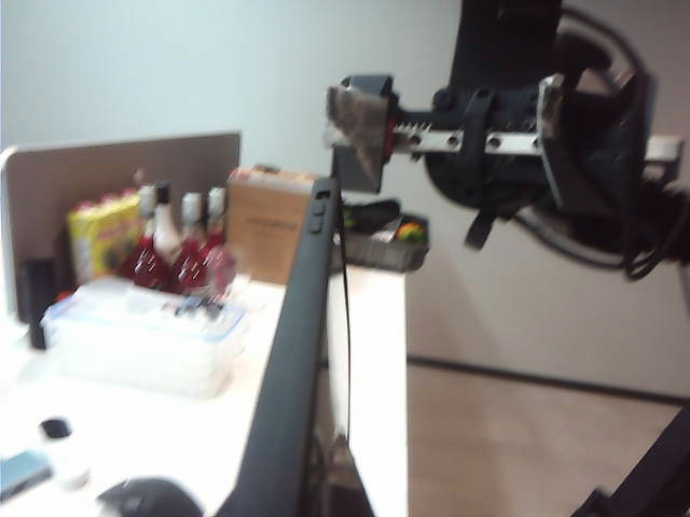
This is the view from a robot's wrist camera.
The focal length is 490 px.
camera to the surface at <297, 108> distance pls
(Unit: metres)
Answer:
2.00 m
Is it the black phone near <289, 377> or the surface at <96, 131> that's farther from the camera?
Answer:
the surface at <96, 131>
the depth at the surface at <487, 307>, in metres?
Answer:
2.39 m
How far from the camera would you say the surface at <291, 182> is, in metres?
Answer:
1.21 m
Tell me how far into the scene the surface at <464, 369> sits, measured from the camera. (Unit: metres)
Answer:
2.50 m
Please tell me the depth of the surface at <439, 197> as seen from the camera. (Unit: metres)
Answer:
2.24 m
